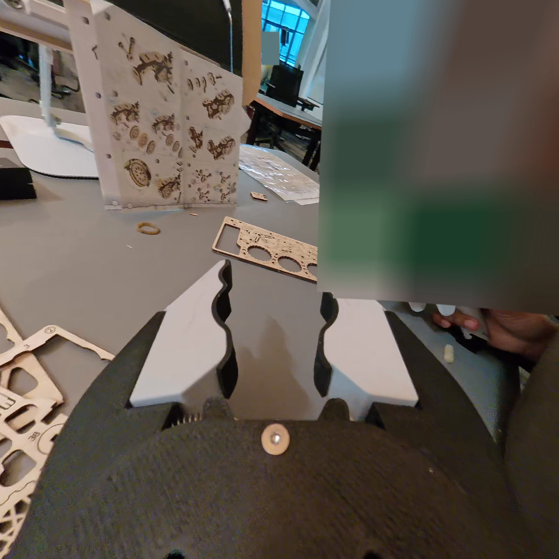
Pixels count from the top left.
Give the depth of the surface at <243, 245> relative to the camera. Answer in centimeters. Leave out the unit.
29.4
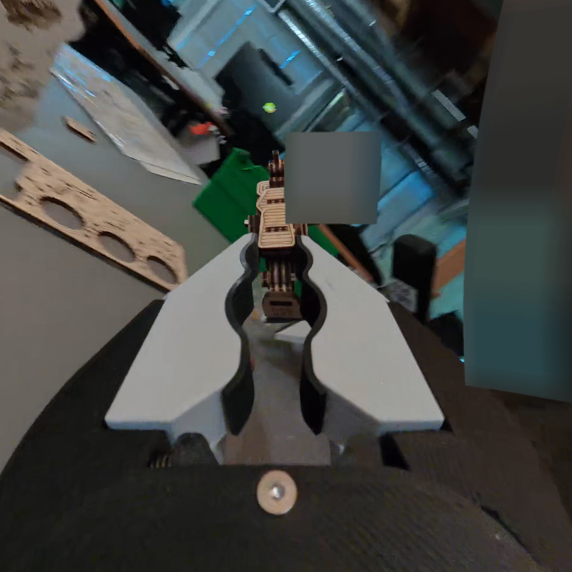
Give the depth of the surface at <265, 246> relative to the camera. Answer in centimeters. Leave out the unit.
13.2
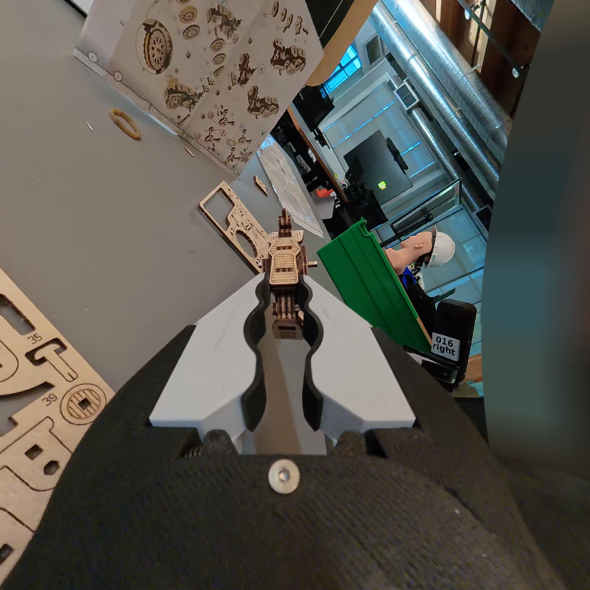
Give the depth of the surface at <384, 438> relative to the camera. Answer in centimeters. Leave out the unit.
6.1
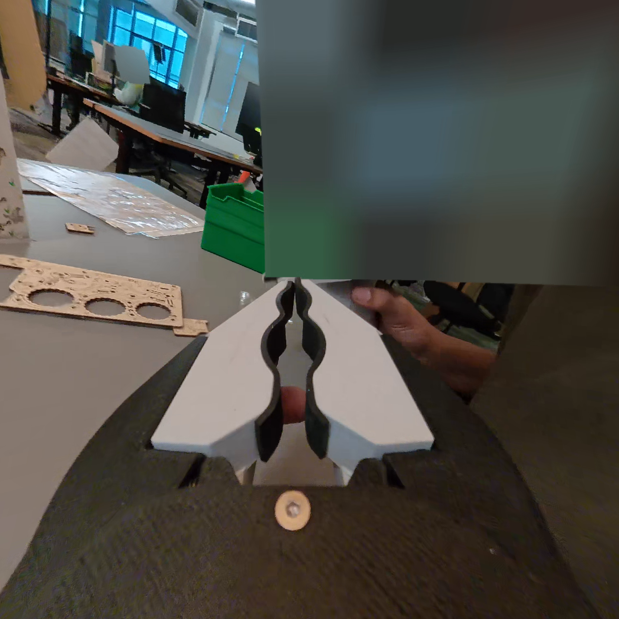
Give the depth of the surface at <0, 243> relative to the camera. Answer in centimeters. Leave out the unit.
29.4
